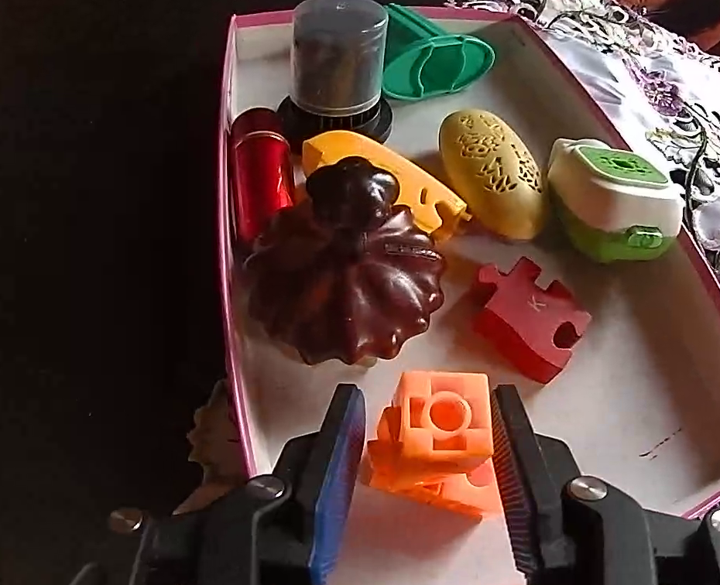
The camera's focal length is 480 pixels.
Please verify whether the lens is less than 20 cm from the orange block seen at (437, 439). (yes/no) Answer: yes
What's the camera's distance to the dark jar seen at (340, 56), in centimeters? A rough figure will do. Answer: About 18 cm from the camera.
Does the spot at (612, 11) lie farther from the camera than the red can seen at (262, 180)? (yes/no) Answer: yes
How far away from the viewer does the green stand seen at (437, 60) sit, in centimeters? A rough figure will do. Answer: 23 cm from the camera.
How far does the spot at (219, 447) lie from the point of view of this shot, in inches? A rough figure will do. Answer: Around 6 in.
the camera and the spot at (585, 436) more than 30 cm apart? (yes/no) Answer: no
